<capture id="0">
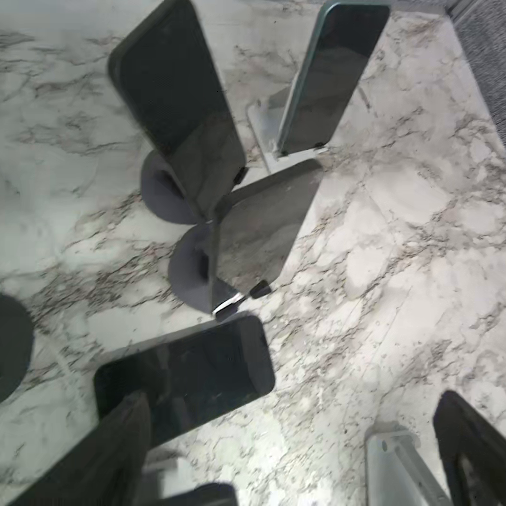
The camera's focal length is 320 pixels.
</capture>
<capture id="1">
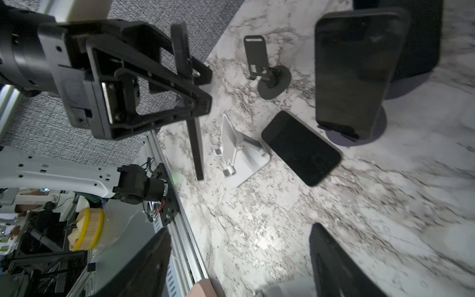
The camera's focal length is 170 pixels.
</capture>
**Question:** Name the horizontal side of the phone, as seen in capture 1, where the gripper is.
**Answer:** left

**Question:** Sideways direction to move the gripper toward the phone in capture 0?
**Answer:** right

